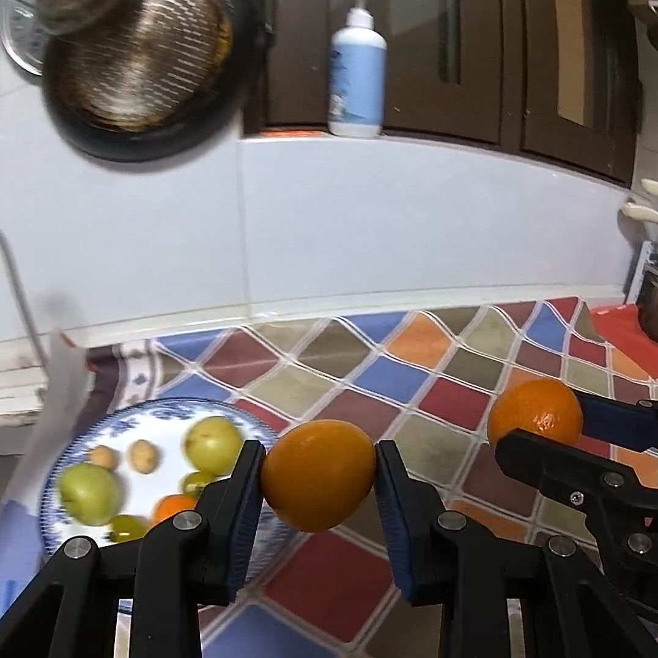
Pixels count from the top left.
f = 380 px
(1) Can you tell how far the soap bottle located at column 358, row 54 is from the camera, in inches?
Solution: 11.8 inches.
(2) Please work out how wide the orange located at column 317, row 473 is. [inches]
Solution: 1.2 inches.
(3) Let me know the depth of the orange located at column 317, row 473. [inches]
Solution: 3.9 inches.
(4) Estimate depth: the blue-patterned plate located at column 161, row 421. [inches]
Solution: 13.2 inches.
